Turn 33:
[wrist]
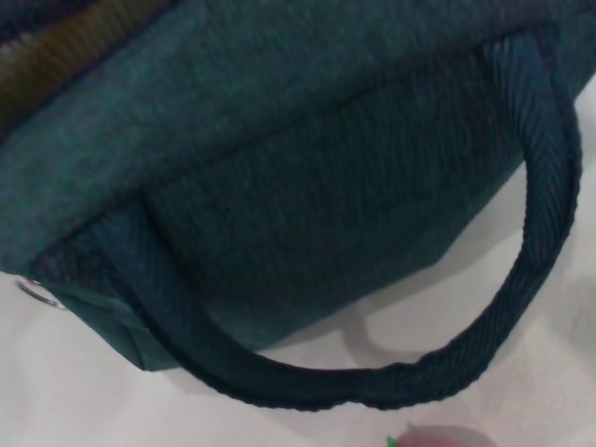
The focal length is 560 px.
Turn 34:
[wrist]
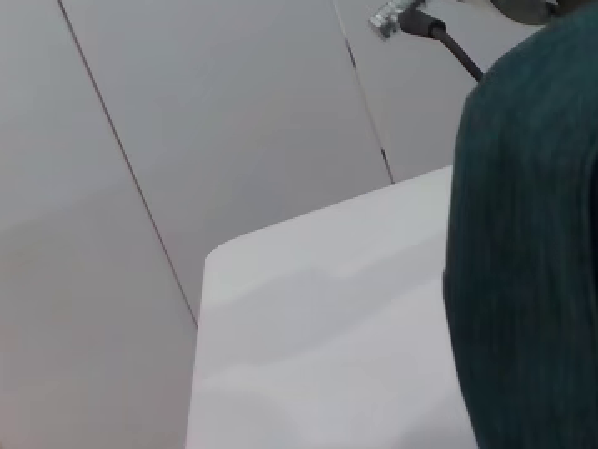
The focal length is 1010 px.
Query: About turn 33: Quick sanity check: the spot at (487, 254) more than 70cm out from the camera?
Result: nope
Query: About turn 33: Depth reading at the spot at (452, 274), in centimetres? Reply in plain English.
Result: Close to 27.3cm.
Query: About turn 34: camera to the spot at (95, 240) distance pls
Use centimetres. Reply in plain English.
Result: Around 173.8cm.
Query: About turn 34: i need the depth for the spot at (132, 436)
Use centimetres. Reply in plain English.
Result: Depth: 193.9cm.
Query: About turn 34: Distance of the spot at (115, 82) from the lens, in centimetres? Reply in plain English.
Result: 159.8cm from the camera.
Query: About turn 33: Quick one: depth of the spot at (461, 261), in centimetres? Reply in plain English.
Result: I'd estimate 27.4cm.
